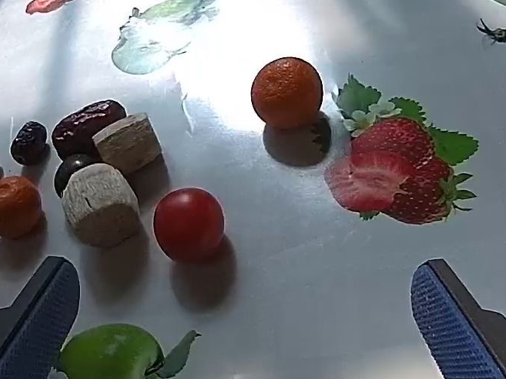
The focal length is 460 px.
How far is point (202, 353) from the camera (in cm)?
16.5
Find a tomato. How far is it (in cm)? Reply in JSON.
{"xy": [188, 222], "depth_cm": 17.6}
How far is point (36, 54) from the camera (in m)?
0.34
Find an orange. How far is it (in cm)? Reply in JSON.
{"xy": [286, 92], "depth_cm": 21.3}
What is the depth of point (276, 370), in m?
0.15
